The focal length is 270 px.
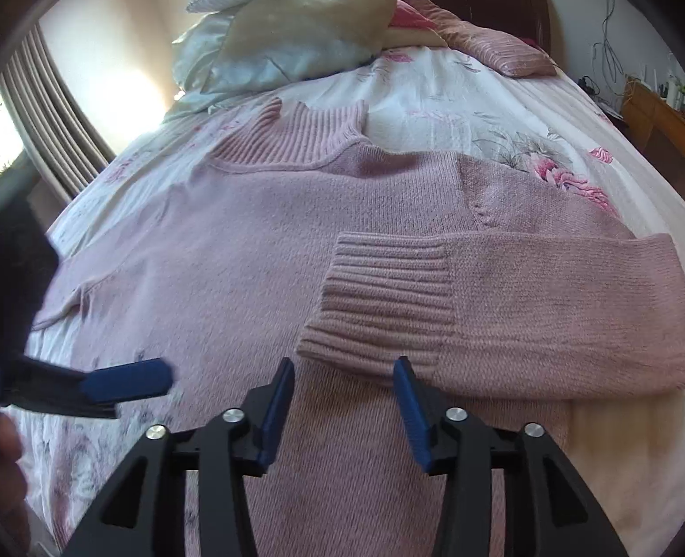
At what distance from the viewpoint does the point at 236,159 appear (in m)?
0.248

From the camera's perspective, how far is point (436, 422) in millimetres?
73

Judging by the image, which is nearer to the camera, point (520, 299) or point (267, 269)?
point (520, 299)

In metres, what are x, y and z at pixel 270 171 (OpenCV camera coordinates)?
(-0.065, -0.098, 0.229)

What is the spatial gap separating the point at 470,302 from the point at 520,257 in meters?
0.051

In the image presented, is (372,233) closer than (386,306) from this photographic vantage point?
No

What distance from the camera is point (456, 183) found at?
7.24 inches

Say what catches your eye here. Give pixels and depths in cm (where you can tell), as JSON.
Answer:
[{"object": "cuff", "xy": [383, 301], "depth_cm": 14.5}, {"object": "pillows", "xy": [277, 44]}, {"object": "bed", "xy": [477, 111], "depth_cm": 29.9}, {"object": "sleeve", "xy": [565, 315], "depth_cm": 11.8}]

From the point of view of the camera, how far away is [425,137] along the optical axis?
0.237 metres

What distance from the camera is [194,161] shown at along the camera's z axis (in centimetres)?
33.2

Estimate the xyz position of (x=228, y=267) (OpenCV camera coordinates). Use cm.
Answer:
(-8.3, -0.9, 18.7)

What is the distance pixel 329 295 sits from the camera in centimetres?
15.2

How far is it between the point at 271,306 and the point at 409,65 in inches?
23.76

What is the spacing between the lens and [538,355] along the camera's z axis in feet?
0.362

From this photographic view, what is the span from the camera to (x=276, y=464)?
4.36 inches

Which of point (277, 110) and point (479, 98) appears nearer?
point (277, 110)

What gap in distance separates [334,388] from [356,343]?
0.086 ft

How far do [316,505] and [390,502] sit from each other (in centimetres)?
3.6
